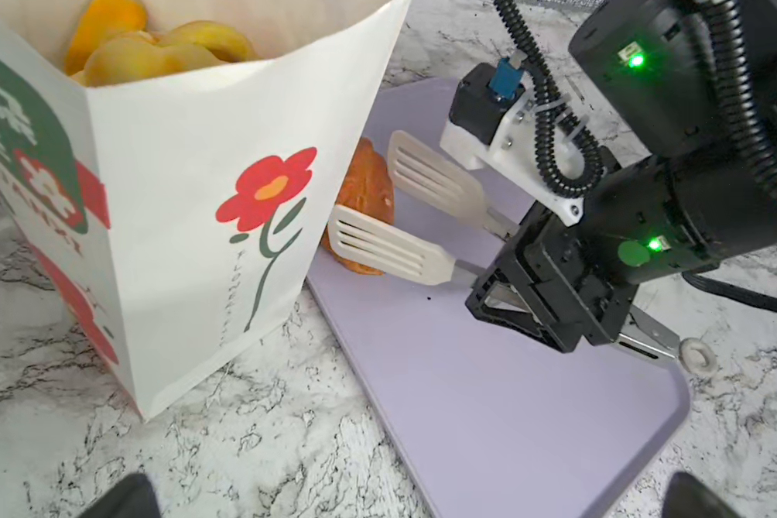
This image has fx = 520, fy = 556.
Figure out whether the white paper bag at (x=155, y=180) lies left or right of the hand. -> With respect to the fingers, the white paper bag at (x=155, y=180) is located on the left.
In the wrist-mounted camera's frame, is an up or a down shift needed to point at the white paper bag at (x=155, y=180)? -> In the camera picture, the jaws need to travel toward the white paper bag at (x=155, y=180) by going up.
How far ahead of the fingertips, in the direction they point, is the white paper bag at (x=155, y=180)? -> The along-axis distance from the fingertips to the white paper bag at (x=155, y=180) works out to 6.8 cm.
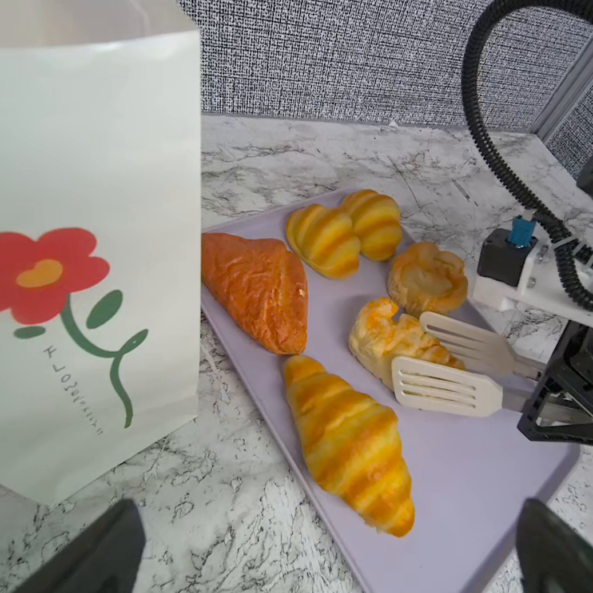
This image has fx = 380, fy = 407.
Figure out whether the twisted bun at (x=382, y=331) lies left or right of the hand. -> With respect to the fingers, the twisted bun at (x=382, y=331) is located on the right.
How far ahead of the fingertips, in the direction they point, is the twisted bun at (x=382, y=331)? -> The along-axis distance from the fingertips to the twisted bun at (x=382, y=331) works out to 24.0 cm.
